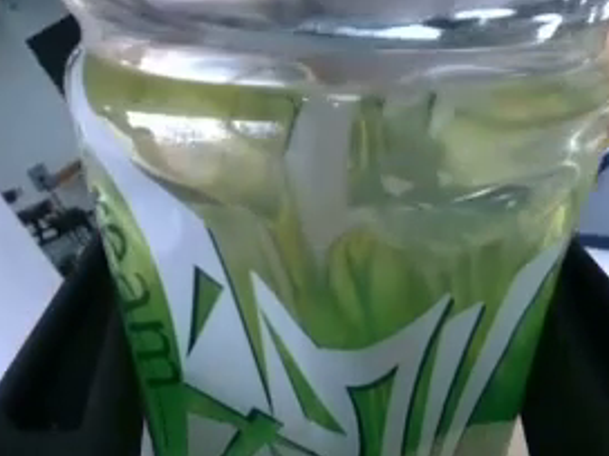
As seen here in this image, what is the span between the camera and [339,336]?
0.265 feet

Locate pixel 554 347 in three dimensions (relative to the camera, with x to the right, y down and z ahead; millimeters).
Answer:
(33, 16, 96)

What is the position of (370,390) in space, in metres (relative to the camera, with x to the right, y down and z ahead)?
(0.008, 0.019, 0.084)

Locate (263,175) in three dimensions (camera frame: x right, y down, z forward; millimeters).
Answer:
(-4, -5, 75)

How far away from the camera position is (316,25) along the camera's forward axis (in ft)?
0.24

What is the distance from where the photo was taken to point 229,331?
0.273 feet

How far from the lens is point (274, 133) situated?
0.07m

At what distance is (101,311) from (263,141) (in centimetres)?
3.9

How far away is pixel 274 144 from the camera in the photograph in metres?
0.07

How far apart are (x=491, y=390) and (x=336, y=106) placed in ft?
0.14

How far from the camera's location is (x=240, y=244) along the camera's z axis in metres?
0.08

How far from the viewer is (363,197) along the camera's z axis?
7.6 cm

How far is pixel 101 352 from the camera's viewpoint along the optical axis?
0.09 meters

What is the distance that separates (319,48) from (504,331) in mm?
41

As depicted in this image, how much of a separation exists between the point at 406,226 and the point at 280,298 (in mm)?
16

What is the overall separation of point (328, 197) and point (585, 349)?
4.2 cm

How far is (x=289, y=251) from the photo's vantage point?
77 millimetres
